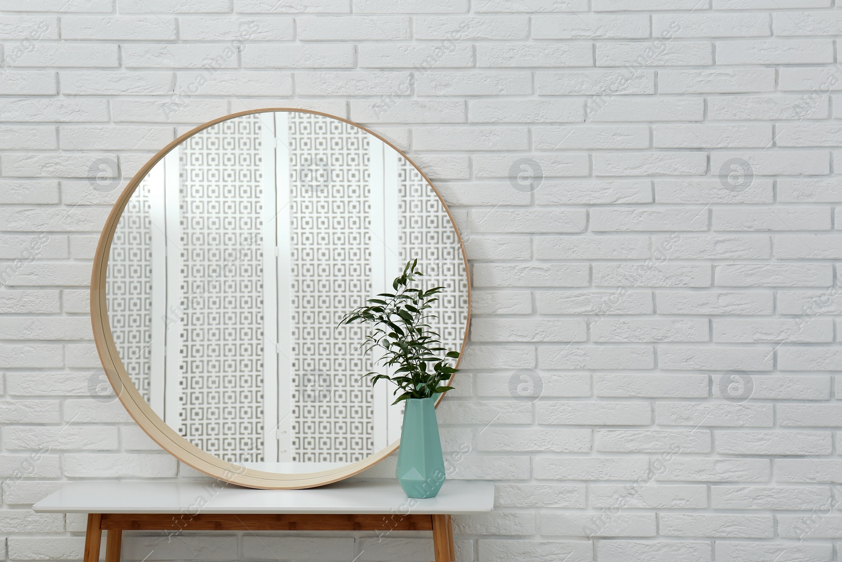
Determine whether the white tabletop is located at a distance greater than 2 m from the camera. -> no
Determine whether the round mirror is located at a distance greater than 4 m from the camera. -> no
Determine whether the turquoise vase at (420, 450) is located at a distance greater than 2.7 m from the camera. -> no
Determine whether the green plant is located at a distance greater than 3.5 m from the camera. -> no
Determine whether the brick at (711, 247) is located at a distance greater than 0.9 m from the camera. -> yes
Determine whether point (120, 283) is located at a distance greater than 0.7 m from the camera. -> yes
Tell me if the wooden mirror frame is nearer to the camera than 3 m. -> yes
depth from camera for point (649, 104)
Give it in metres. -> 1.74 m
